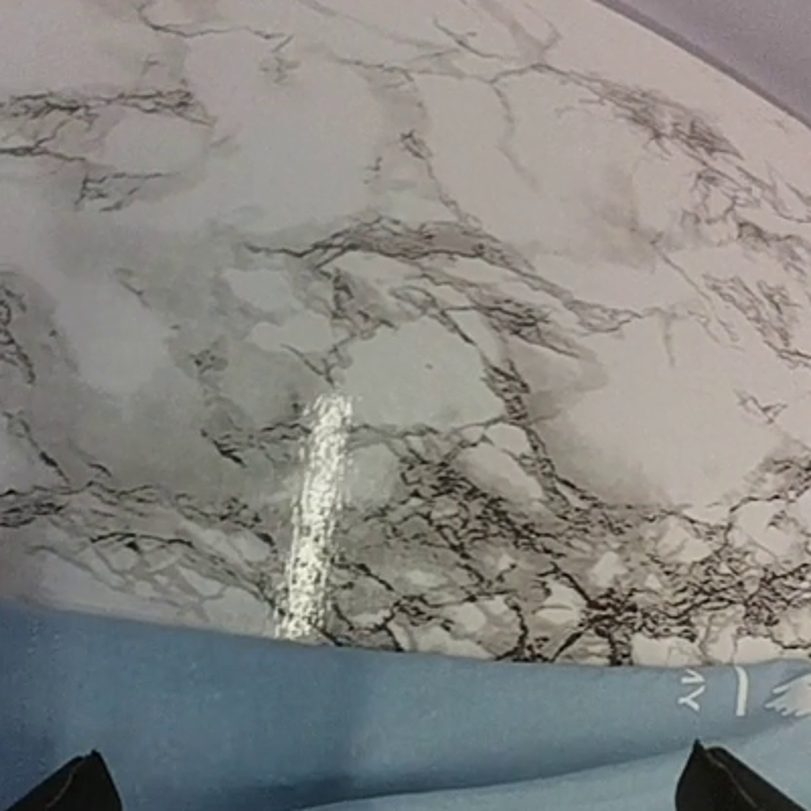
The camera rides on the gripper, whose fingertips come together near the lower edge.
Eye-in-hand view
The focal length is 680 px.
Input: Measure the sideways offset of the cloth at (301, 783) from the jaws. (in centimeters)
Output: Left: 2.8 cm.
Input: How far forward is the cloth at (301, 783), measured from the fingertips along where the gripper points? (in centimeters)
Output: 6.2 cm.
